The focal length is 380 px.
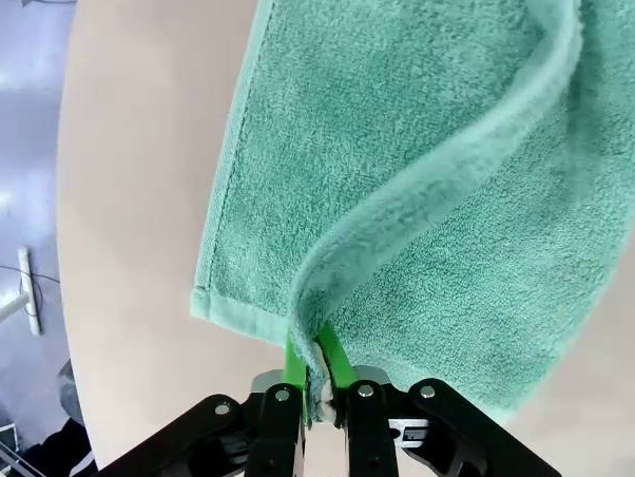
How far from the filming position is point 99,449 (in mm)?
281

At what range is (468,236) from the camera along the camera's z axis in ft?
0.520

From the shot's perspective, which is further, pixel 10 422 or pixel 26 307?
pixel 10 422

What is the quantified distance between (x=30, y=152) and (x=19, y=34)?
20.57 inches

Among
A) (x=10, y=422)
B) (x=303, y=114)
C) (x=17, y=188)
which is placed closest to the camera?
(x=303, y=114)

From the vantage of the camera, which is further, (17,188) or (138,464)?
(17,188)

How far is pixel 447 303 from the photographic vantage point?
171mm

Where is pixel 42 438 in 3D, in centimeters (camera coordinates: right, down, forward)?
(-210.0, 151.8, 208.5)

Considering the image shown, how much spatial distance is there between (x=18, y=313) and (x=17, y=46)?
136.0 centimetres

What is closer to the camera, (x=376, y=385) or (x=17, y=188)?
(x=376, y=385)

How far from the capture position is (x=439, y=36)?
13.2cm

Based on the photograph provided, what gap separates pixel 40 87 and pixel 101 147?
1.454 metres

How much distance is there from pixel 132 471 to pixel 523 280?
168 millimetres

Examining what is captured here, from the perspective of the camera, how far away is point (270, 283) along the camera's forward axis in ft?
0.598

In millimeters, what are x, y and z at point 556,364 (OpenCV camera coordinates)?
(128, 67, 169)

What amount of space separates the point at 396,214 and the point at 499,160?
0.162 feet

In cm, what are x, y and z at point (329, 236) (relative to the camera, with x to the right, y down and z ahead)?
(0.5, -0.1, 16.5)

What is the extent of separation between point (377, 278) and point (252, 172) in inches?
2.88

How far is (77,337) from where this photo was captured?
9.01 inches

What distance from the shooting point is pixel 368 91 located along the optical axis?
0.475 ft

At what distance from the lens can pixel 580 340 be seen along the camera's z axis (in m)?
0.162

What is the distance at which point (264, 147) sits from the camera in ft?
0.529

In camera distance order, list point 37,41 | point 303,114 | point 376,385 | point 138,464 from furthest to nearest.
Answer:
point 37,41, point 303,114, point 376,385, point 138,464
